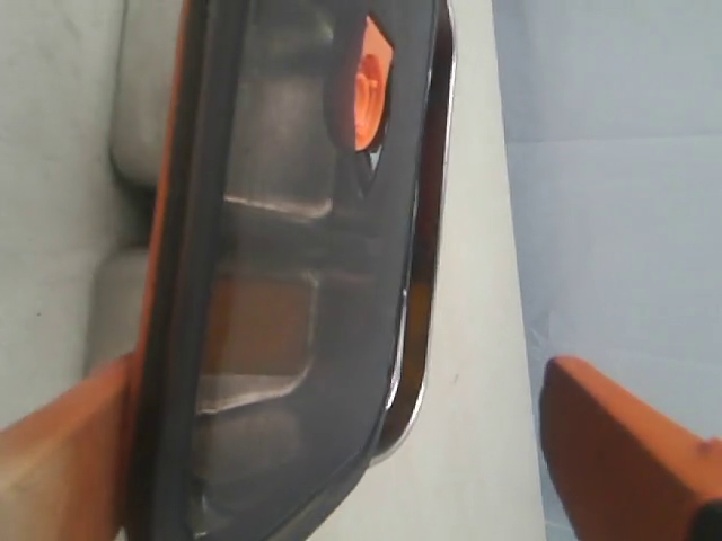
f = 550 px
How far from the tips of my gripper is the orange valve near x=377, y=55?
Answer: 4.9 in from the fingertips.
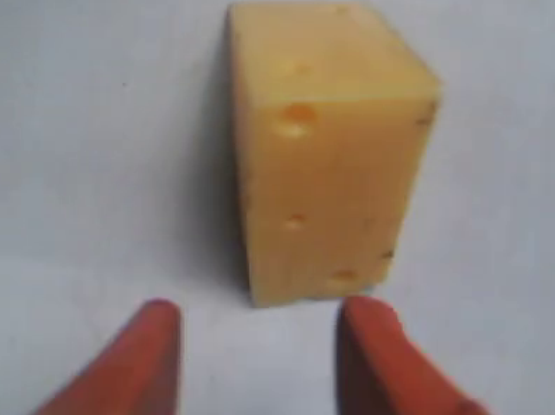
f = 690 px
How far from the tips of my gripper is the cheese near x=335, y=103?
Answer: 1.7 in from the fingertips.
